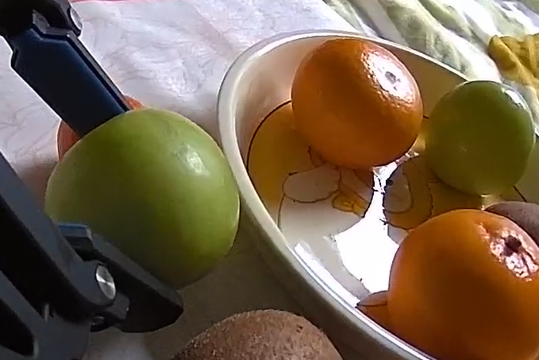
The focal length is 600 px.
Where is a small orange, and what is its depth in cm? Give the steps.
Location: (356, 99)
Opposite edges: (307, 55), (405, 153)
Span in the image = √((405 − 307)² + (153 − 55)²) = 139 px
Physical span ≈ 5.8 cm
Distance = focal length × physical span / span in the image = 600 × 5.8 / 139 = 25.0 cm
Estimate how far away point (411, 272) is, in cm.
18.9
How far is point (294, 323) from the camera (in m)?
0.136
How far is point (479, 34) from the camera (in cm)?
87.6
